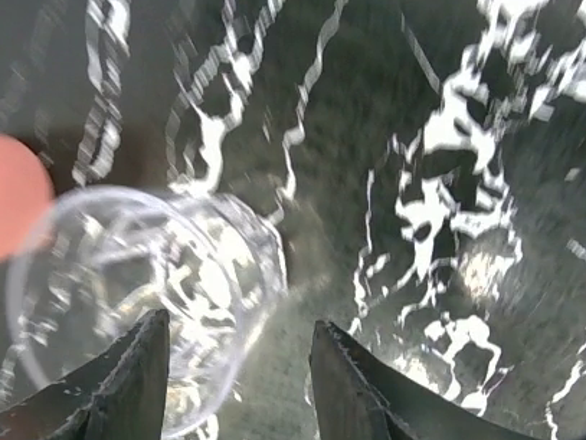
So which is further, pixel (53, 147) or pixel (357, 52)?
Pixel (53, 147), it's more distant.

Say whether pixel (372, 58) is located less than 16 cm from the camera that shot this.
no

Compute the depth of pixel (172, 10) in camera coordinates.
Maybe 24.8 cm.

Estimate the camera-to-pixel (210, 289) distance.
I'd say 26.0 cm.

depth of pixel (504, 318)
About 23.1 cm from the camera.

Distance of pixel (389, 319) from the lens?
Its depth is about 24.2 cm.

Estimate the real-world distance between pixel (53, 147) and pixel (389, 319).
They're about 17.9 cm apart.

